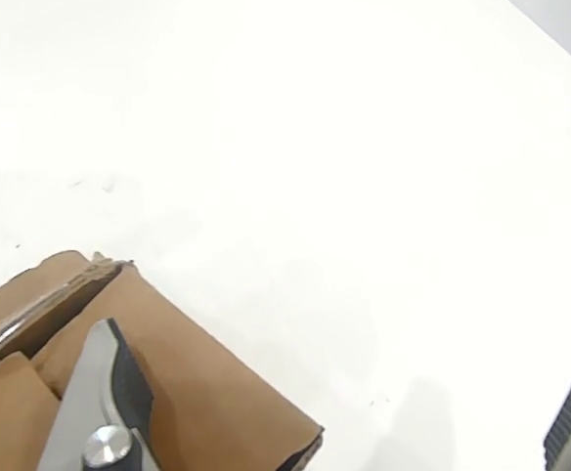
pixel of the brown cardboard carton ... (212, 396)
